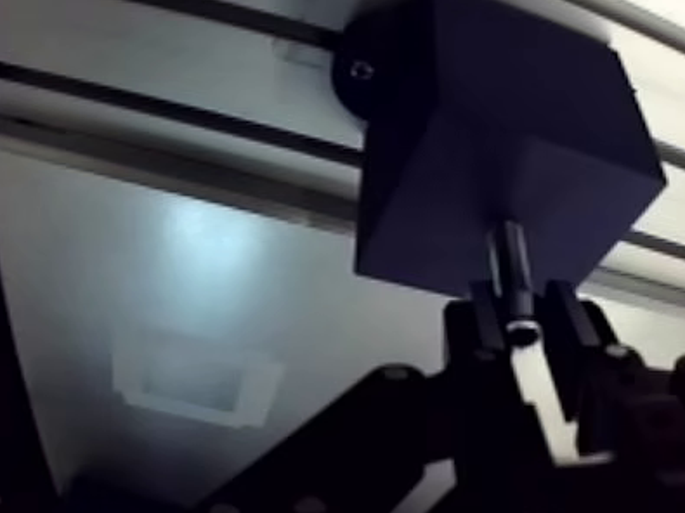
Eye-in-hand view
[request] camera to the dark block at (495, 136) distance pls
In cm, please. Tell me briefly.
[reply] 17.1 cm or so.
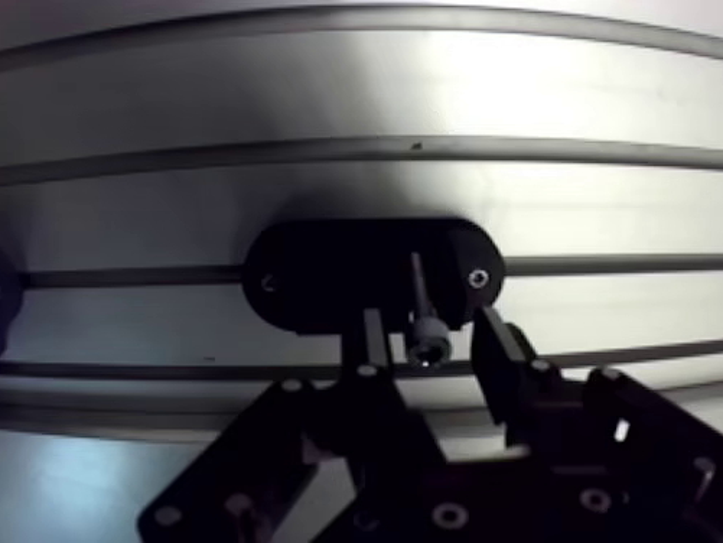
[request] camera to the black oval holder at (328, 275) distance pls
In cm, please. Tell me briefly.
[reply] 21.2 cm or so.
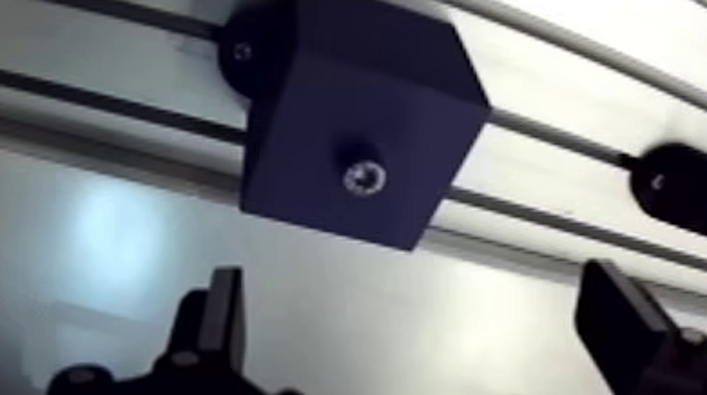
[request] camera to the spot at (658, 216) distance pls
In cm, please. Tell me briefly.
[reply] 36.3 cm or so.
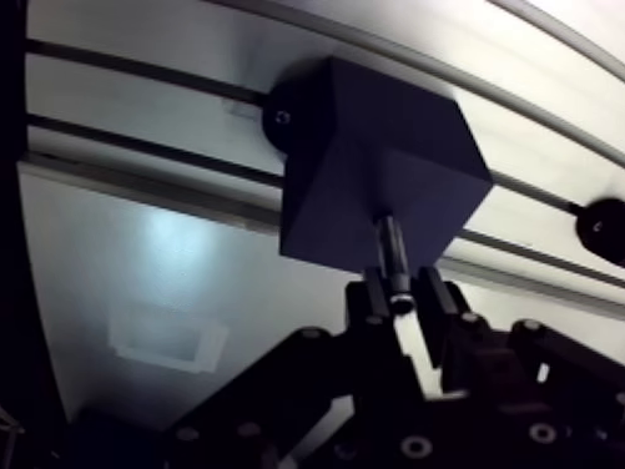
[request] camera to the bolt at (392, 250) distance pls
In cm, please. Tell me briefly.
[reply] 18.9 cm or so.
